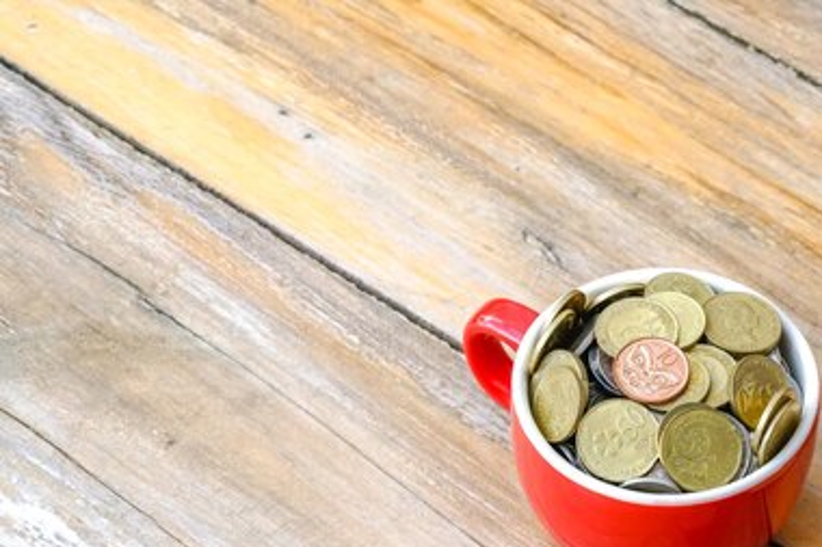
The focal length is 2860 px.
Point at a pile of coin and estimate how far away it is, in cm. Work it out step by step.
Position in the image: (665, 383)
Endpoints: (528, 372), (799, 396)
Apparent size = √((799 - 528)² + (396 - 372)²) = 272 px
Physical size ≈ 7.3 cm
Depth = focal length × physical size / apparent size = 2860 × 7.3 / 272 = 76.8 cm
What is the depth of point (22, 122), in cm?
90.4
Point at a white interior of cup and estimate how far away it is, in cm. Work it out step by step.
Position in the image: (667, 500)
Endpoints: (513, 403), (820, 392)
Apparent size = √((820 - 513)² + (403 - 392)²) = 307 px
Physical size ≈ 8.4 cm
Depth = focal length × physical size / apparent size = 2860 × 8.4 / 307 = 78.3 cm
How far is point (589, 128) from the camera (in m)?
0.91
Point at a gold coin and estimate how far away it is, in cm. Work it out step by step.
Position in the image: (617, 439)
Endpoints: (593, 474), (641, 405)
Apparent size = √((641 - 593)² + (474 - 405)²) = 84 px
Physical size ≈ 2.2 cm
Depth = focal length × physical size / apparent size = 2860 × 2.2 / 84 = 74.9 cm
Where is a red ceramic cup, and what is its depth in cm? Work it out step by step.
Position in the image: (641, 515)
Endpoints: (468, 359), (771, 537)
Apparent size = √((771 - 468)² + (537 - 359)²) = 351 px
Physical size ≈ 9.5 cm
Depth = focal length × physical size / apparent size = 2860 × 9.5 / 351 = 77.4 cm
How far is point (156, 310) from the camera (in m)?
0.86
